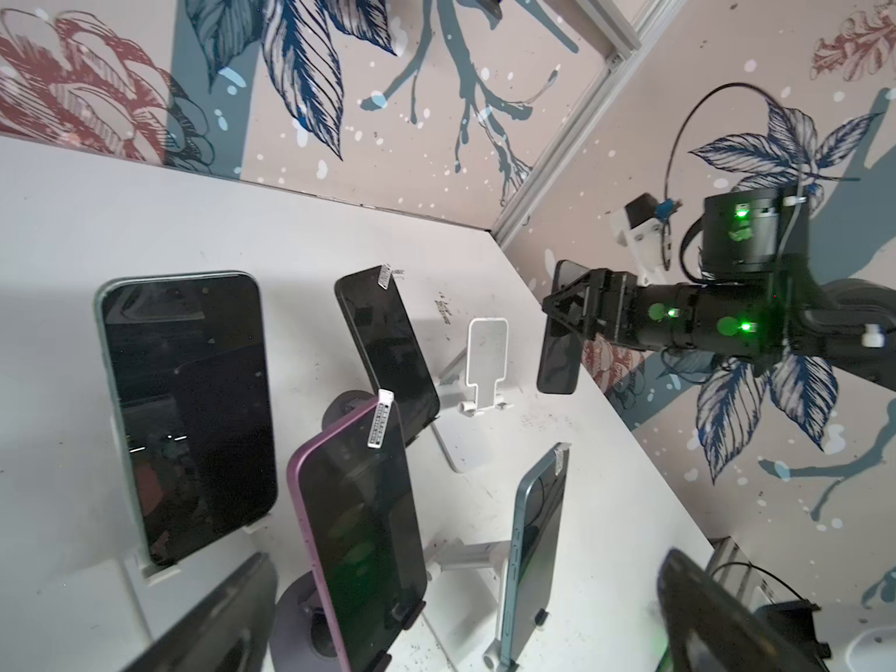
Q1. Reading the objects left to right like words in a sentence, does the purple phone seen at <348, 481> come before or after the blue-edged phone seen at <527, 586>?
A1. before

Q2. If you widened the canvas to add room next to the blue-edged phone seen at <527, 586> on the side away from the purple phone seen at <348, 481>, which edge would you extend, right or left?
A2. right

